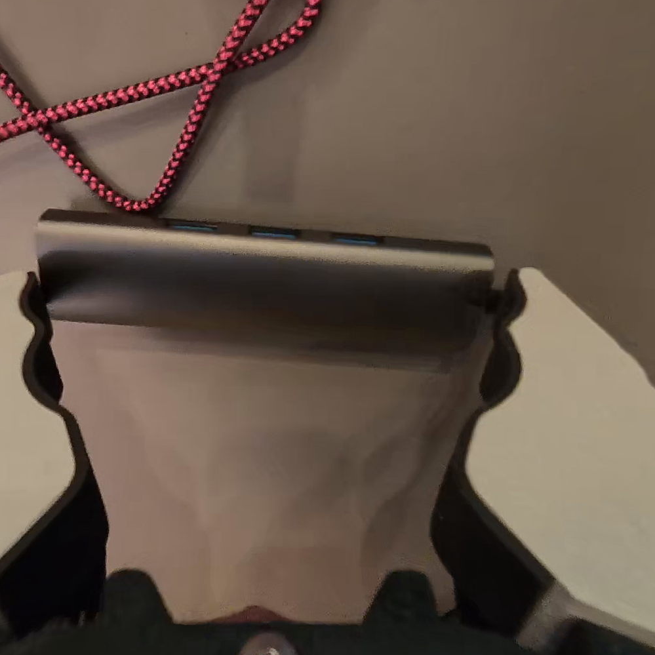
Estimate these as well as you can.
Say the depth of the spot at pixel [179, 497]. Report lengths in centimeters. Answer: Estimated at 17.1 cm.
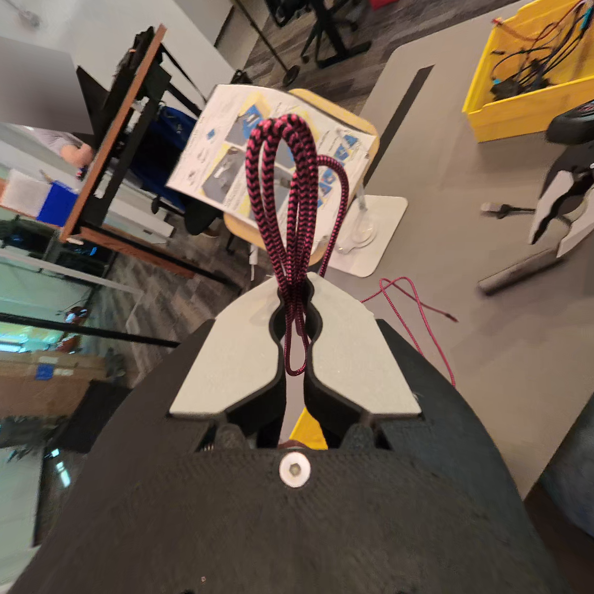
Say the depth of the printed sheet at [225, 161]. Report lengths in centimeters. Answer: Estimated at 55.7 cm.
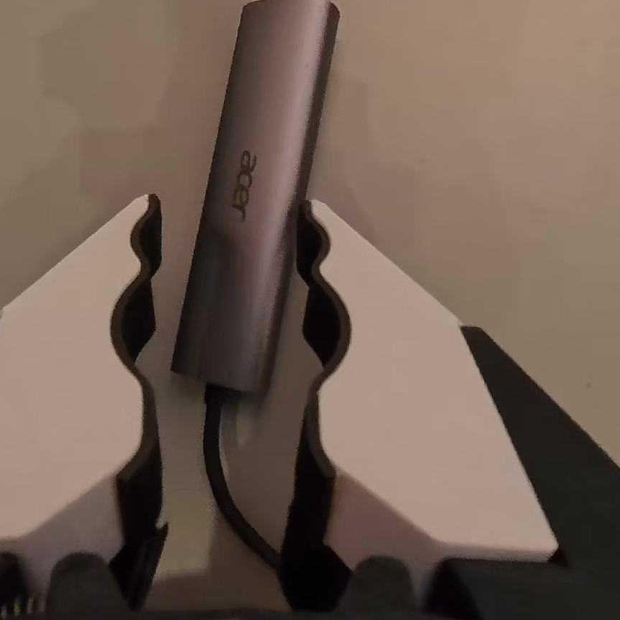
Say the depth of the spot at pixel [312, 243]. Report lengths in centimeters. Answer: Estimated at 12.3 cm.
